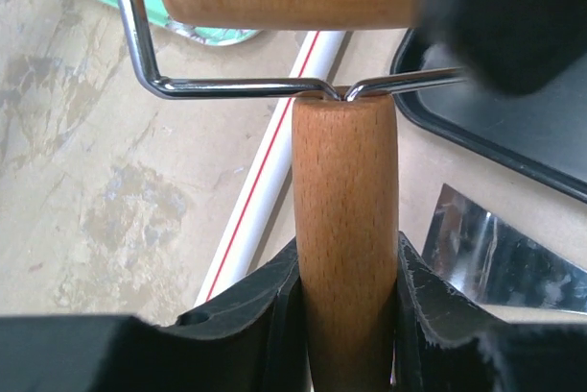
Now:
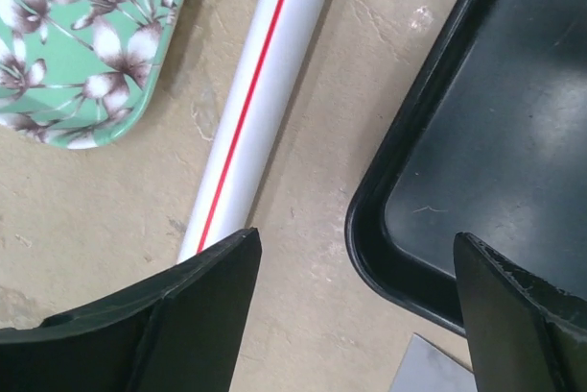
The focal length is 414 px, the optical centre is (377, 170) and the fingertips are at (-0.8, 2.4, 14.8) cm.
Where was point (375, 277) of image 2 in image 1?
[412, 110]
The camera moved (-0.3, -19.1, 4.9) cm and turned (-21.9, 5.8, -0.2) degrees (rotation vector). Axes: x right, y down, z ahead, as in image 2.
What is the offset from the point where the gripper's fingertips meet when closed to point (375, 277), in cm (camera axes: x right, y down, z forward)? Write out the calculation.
In image 1: (412, 110)
Lens distortion: small
With the camera's turn undone = (412, 110) rotated by (21.9, -5.8, 0.2) degrees = (372, -70)
Shift in y = -70 − 277 = -347 px
Pixels from centre = -70 − 170 = -240 px
Depth = (focal length × move down − pixels from centre × move ahead) / shift = (414 × (-19.1) − (-240) × 4.9) / (-347) = (-7907.4 − (-1176)) / (-347) = -6731.4 / (-347) = 19.4 cm
Right of the camera = (x − centre x) × depth / focal length = (375 − 377) × 19.4 / 414 = -0.1 cm
Down from the camera = (y − centre y) × depth / focal length = (277 − 170) × 19.4 / 414 = 5.0 cm
Offset = (right, down, depth) − fingertips = (-0.1, 5.0, 19.4) − (-0.8, 2.4, 14.8) = (0.7, 2.6, 4.6) cm
Between the fingers? no
